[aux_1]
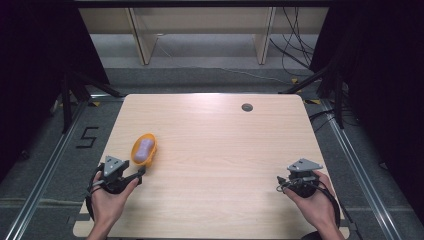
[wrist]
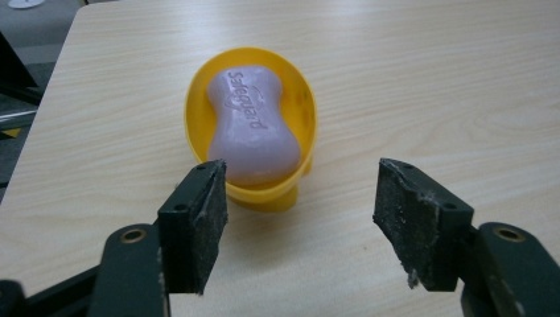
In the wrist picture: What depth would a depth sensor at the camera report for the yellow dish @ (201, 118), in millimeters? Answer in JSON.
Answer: {"value_mm": 174}
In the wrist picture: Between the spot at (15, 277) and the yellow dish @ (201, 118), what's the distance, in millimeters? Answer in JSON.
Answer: {"value_mm": 133}
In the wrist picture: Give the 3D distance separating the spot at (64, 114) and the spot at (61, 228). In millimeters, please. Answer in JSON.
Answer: {"value_mm": 116}
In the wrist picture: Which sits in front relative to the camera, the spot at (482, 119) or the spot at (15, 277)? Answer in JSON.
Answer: {"value": "spot at (15, 277)"}
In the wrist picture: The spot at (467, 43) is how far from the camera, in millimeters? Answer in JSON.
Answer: {"value_mm": 332}
